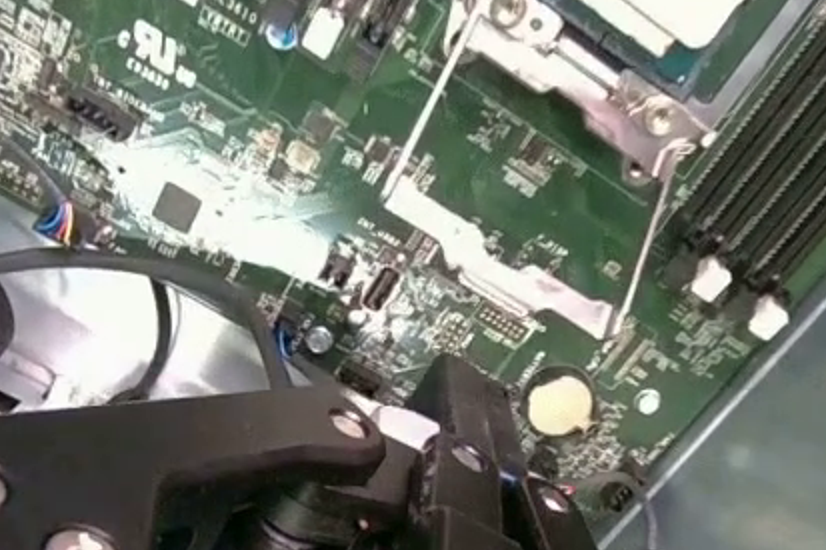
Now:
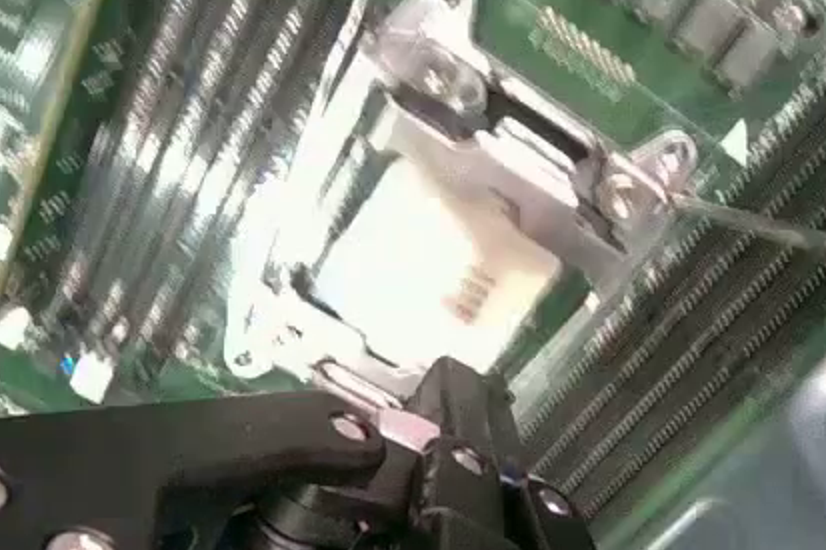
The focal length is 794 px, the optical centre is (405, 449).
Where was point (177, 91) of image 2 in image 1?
out of view
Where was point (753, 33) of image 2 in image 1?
out of view
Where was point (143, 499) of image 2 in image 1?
on the gripper
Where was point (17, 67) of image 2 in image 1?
out of view
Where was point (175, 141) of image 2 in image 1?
out of view
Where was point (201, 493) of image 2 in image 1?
on the gripper
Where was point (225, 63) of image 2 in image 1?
out of view
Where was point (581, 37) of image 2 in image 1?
out of view
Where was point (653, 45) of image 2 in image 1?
out of view
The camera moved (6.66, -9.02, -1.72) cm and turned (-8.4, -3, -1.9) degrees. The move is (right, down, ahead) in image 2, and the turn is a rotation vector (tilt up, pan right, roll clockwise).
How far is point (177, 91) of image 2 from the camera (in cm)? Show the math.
Match in image 1: out of view, so can't triangulate
Estimated depth ~ 16.5 cm
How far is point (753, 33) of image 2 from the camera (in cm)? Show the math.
Match in image 1: out of view, so can't triangulate
Estimated depth ~ 15.1 cm
